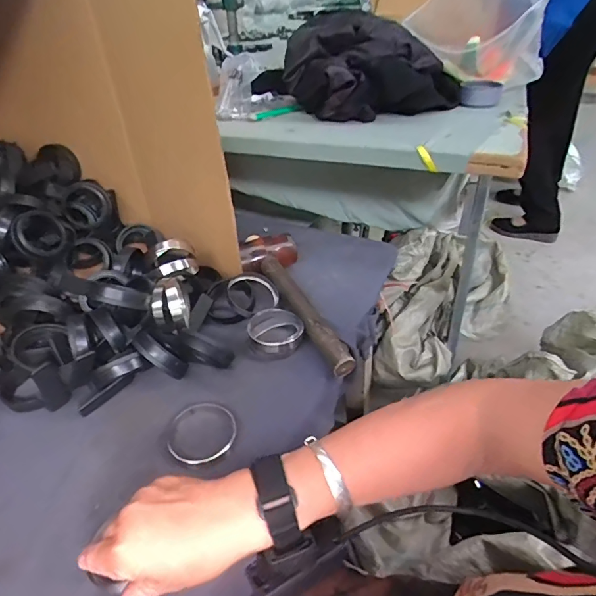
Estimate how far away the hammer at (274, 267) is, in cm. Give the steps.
Opposite edges: (247, 237), (355, 362)
True span parallel to the image plane ≈ 23.2 cm
Span in pixels = √((355 − 247)² + (362 − 237)²) = 165 px
Focal length ≈ 430 px
Depth = focal length × true span ÷ span in pixels = 430 × 23.2 ÷ 165 = 60.5 cm
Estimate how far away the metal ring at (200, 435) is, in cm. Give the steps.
Opposite edges: (165, 434), (237, 434)
True span parallel to the image plane ≈ 7.5 cm
Span in pixels = 237 − 165 = 72 px
Depth = focal length × true span ÷ span in pixels = 430 × 7.5 ÷ 72 = 44.8 cm
